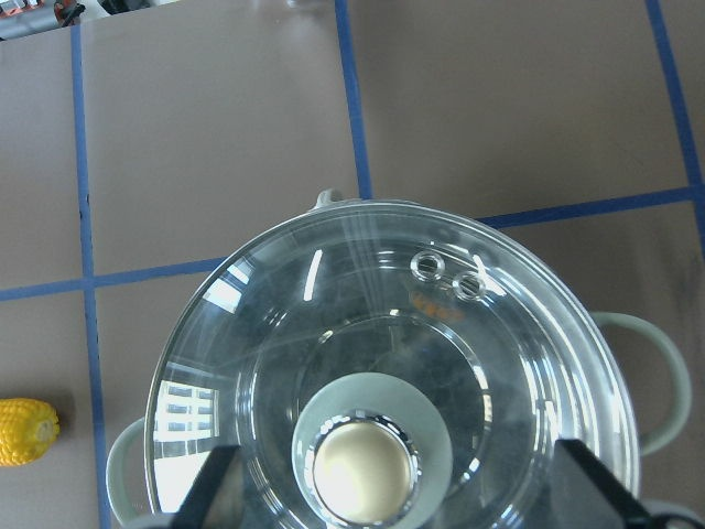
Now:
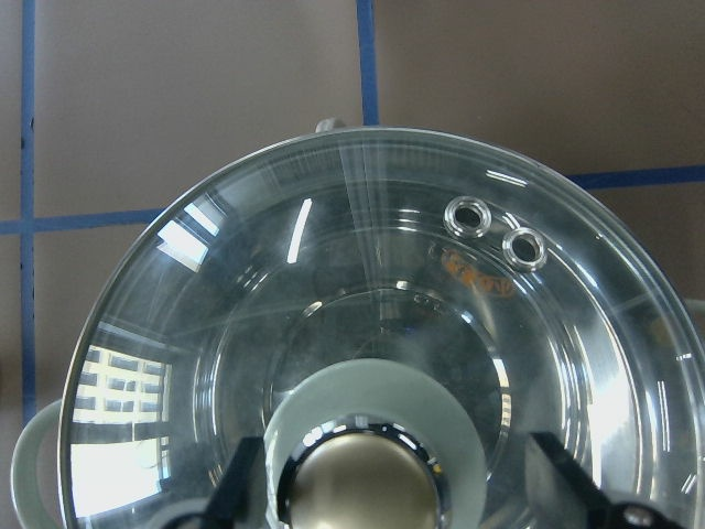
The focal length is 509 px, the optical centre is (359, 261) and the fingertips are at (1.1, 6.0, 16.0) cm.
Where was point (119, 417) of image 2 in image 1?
[182, 435]
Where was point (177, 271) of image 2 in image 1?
[223, 316]
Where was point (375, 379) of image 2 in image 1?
[368, 386]
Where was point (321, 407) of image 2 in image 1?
[331, 407]
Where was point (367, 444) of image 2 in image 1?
[364, 430]
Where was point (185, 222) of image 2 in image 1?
[228, 279]
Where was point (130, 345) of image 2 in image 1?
[189, 377]
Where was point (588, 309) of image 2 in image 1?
[527, 324]
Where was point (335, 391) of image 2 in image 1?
[341, 395]
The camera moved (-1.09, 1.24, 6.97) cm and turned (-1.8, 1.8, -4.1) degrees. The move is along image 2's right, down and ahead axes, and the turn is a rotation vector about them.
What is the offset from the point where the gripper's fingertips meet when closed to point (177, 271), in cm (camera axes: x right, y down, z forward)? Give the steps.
In image 1: (223, 316)
Lens distortion: small
Without the rotation = (223, 316) rotated by (1.8, -1.8, 4.1) degrees = (203, 290)
Shift in x = 203 − 177 = 26 px
Pixels from centre = 203 − 359 = -156 px
Depth = (focal length × move right − pixels from centre × move ahead) / shift = (509 × (-1.09) − (-156) × 6.97) / 26 = (-554.81 − (-1087.32)) / 26 = 532.51 / 26 = 20.5 cm
Right of the camera = (x − centre x) × depth / focal length = (177 − 359) × 20.5 / 509 = -7.3 cm
Down from the camera = (y − centre y) × depth / focal length = (271 − 261) × 20.5 / 509 = 0.4 cm
Offset = (right, down, depth) − fingertips = (-7.3, 0.4, 20.5) − (1.1, 6.0, 16.0) = (-8.4, -5.6, 4.5) cm
Is that point where the fingertips would close? no
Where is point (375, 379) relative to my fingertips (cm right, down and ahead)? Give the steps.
In image 1: (368, 386)
Lens distortion: small
Without the rotation = (368, 386) rotated by (1.8, -1.8, 4.1) degrees = (344, 369)
Shift in x = 344 − 375 = -31 px
Pixels from centre = 344 − 359 = -15 px
Depth = (focal length × move right − pixels from centre × move ahead) / shift = (509 × (-1.09) − (-15) × 6.97) / (-31) = (-554.81 − (-104.55)) / (-31) = -450.26 / (-31) = 14.5 cm
Right of the camera = (x − centre x) × depth / focal length = (375 − 359) × 14.5 / 509 = 0.5 cm
Down from the camera = (y − centre y) × depth / focal length = (379 − 261) × 14.5 / 509 = 3.4 cm
Offset = (right, down, depth) − fingertips = (0.5, 3.4, 14.5) − (1.1, 6.0, 16.0) = (-0.6, -2.6, -1.5) cm
Is that point where the fingertips would close? no
